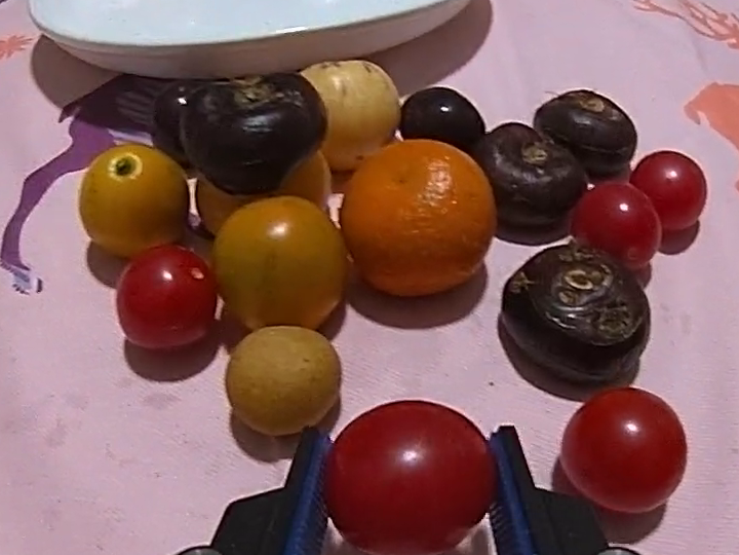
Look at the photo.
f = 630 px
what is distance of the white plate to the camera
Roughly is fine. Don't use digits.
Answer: thirty-one centimetres
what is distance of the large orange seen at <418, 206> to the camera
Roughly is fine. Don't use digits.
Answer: seventeen centimetres
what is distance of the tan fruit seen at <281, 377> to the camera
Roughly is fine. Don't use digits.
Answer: fourteen centimetres
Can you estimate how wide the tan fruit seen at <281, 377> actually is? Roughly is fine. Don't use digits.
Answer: three centimetres
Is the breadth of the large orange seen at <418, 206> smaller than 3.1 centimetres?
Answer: no
